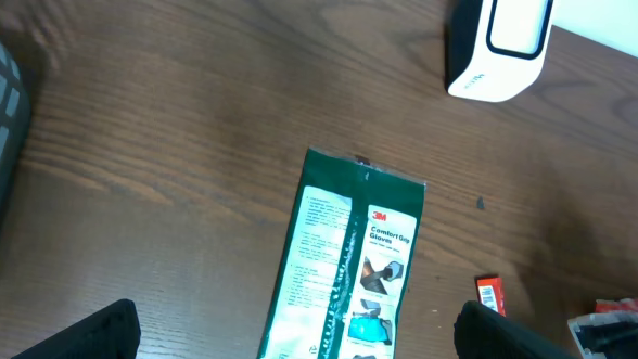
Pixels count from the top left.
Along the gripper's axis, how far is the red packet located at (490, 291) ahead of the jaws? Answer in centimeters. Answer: 24.0 cm
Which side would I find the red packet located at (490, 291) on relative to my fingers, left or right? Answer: right
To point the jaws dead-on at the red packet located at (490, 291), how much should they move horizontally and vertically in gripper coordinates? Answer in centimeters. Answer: 22.3 cm to the right, 20.1 cm down
